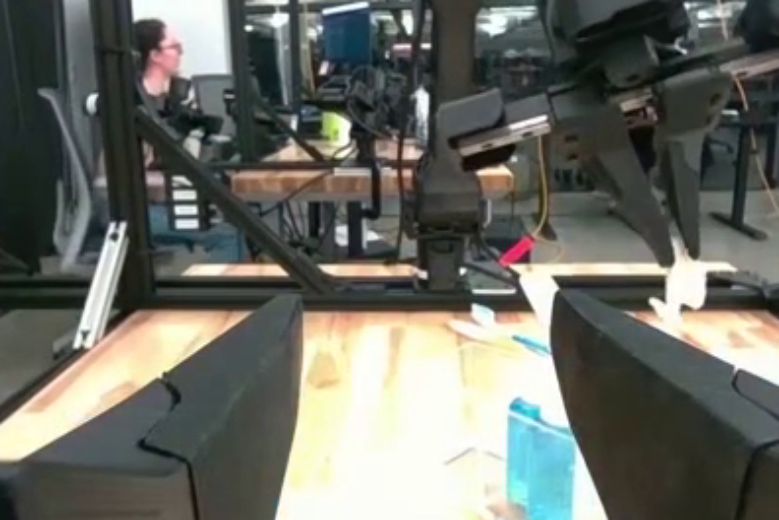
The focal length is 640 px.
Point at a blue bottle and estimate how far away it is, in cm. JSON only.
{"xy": [526, 412], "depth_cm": 38.1}
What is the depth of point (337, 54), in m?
2.88
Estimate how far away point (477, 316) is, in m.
0.70
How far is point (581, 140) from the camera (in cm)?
29.0
